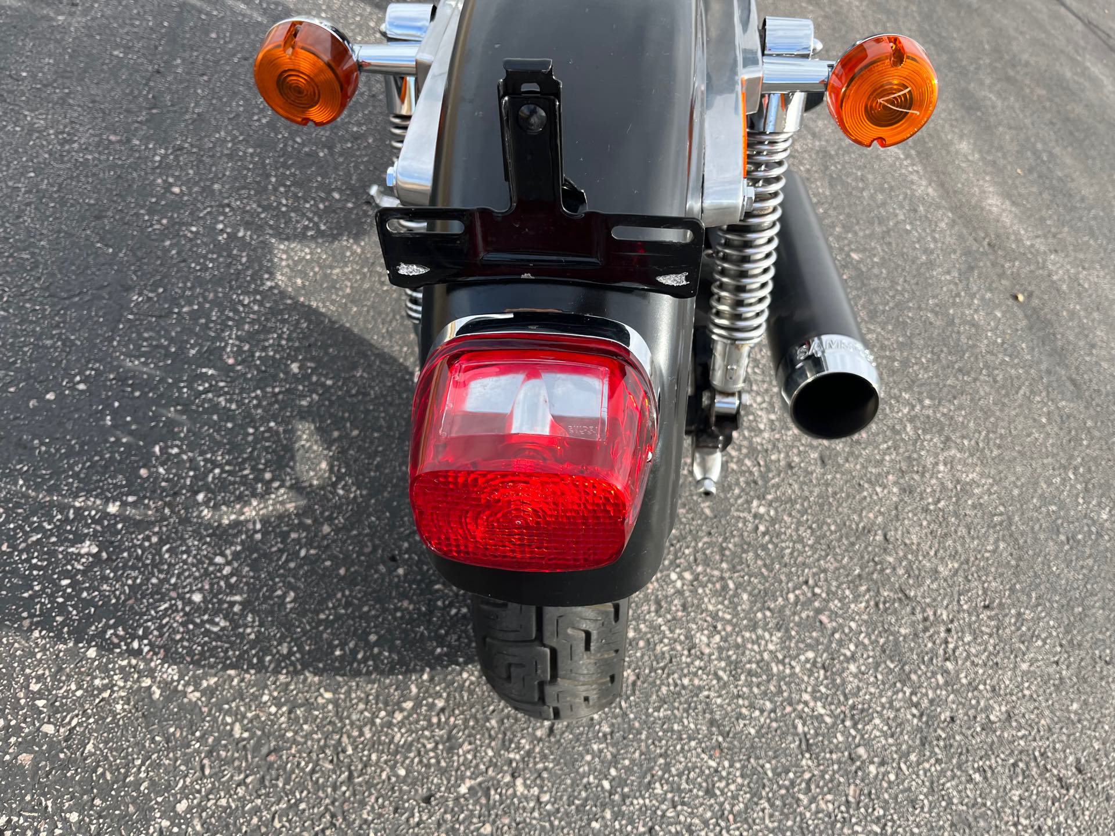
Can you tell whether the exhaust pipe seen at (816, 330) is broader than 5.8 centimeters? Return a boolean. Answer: true
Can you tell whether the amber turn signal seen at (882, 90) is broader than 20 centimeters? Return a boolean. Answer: false
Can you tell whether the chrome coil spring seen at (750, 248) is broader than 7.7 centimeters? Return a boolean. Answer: false
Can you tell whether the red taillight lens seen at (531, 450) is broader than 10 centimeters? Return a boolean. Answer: true
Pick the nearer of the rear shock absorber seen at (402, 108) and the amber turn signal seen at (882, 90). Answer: the amber turn signal
